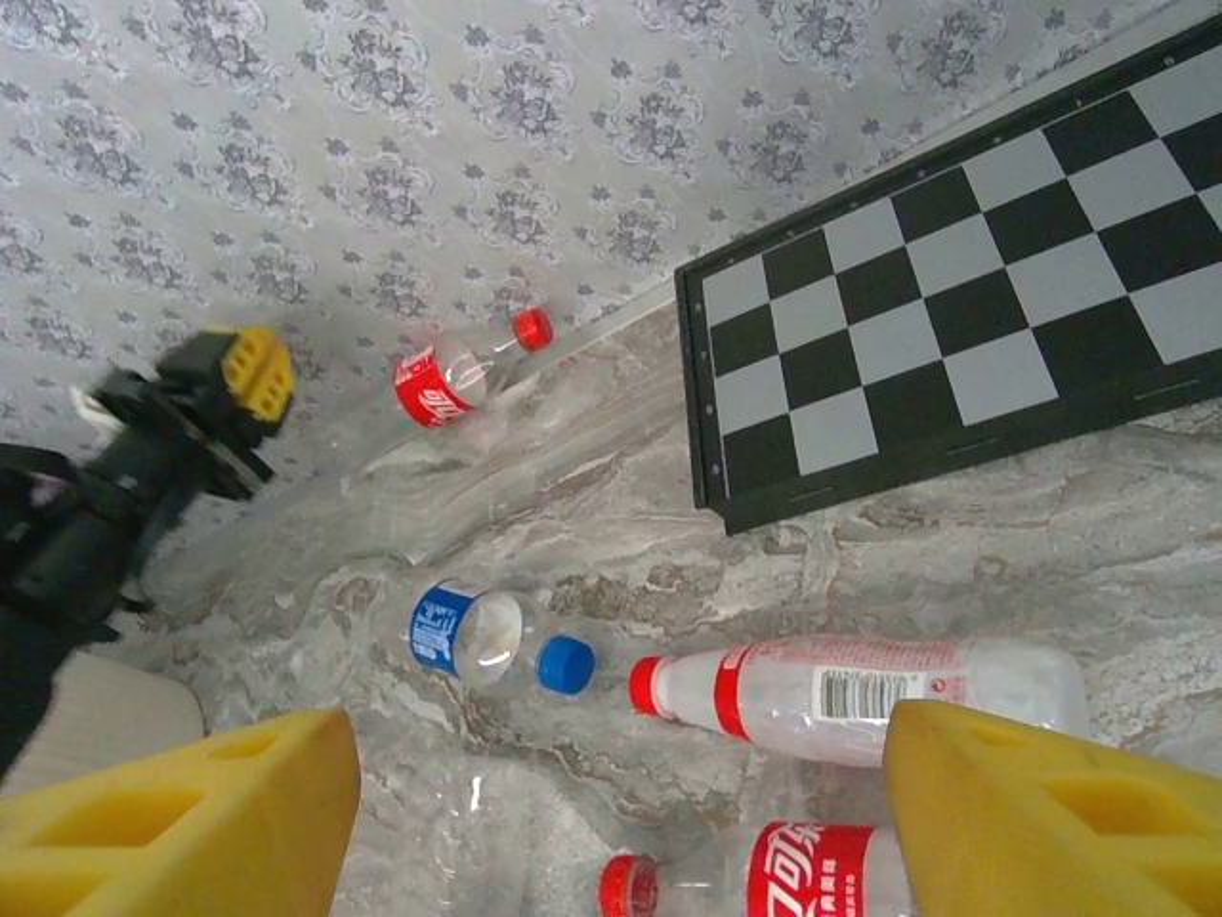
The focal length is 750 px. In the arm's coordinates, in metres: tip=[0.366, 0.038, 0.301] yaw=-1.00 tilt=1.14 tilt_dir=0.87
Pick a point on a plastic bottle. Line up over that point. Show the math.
Plastic bottle: at (812, 698)
Spot straight below the gripper: (1015, 890)
Offset right in the picture ≈ -0.049 m
Offset up in the picture ≈ 0.070 m
Picture right, in the arm's axes = (cos(yaw), sin(yaw)) = (cos(-1.00), sin(-1.00)) = (0.540, -0.841)
Picture up, in the arm's axes = (-sin(yaw), cos(yaw)) = (0.841, 0.540)
Move = offset right × picture right + offset up × picture up = -0.049 × (0.540, -0.841) + 0.070 × (0.841, 0.540) = (0.032, 0.079) m
Goal = tip + move = (0.366, 0.038) + (0.032, 0.079) = (0.398, 0.117) m
Length of the move = √(0.032² + 0.079²) = 0.085 m
Lined up to begin with (within 0.02 m)? 0.085 ≥ 0.02, so no
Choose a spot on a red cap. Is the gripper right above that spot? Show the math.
Red cap: at (631, 877)
Spot straight below the gripper: (1015, 890)
Offset right in the picture ≈ -0.149 m
Offset up in the picture ≈ 0.012 m
Picture right, in the arm's axes = (cos(yaw), sin(yaw)) = (cos(-1.00), sin(-1.00)) = (0.540, -0.841)
Picture up, in the arm's axes = (-sin(yaw), cos(yaw)) = (0.841, 0.540)
Move = offset right × picture right + offset up × picture up = -0.149 × (0.540, -0.841) + 0.012 × (0.841, 0.540) = (-0.070, 0.132) m
Goal = tip + move = (0.366, 0.038) + (-0.070, 0.132) = (0.296, 0.170) m
Length of the move = √((-0.070)² + 0.132²) = 0.149 m
Lined up (within 0.02 m)? 0.149 ≥ 0.02, so no
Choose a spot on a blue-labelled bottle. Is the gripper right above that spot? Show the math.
Blue-labelled bottle: at (485, 639)
Spot straight below the gripper: (1015, 890)
Offset right in the picture ≈ -0.235 m
Offset up in the picture ≈ 0.138 m
Picture right, in the arm's axes = (cos(yaw), sin(yaw)) = (cos(-1.00), sin(-1.00)) = (0.540, -0.841)
Picture up, in the arm's axes = (-sin(yaw), cos(yaw)) = (0.841, 0.540)
Move = offset right × picture right + offset up × picture up = -0.235 × (0.540, -0.841) + 0.138 × (0.841, 0.540) = (-0.011, 0.272) m
Goal = tip + move = (0.366, 0.038) + (-0.011, 0.272) = (0.355, 0.310) m
Length of the move = √((-0.011)² + 0.272²) = 0.272 m
Lined up (within 0.02 m)? 0.272 ≥ 0.02, so no
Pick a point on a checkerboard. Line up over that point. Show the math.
Checkerboard: at (1012, 295)
Spot straight below the gripper: (1015, 890)
Offset right in the picture ≈ 0.079 m
Offset up in the picture ≈ 0.241 m
Picture right, in the arm's axes = (cos(yaw), sin(yaw)) = (cos(-1.00), sin(-1.00)) = (0.540, -0.841)
Picture up, in the arm's axes = (-sin(yaw), cos(yaw)) = (0.841, 0.540)
Move = offset right × picture right + offset up × picture up = 0.079 × (0.540, -0.841) + 0.241 × (0.841, 0.540) = (0.245, 0.064) m
Goal = tip + move = (0.366, 0.038) + (0.245, 0.064) = (0.611, 0.102) m
Length of the move = √(0.245² + 0.064²) = 0.253 m
Lined up to begin with (within 0.02 m)? 0.253 ≥ 0.02, so no
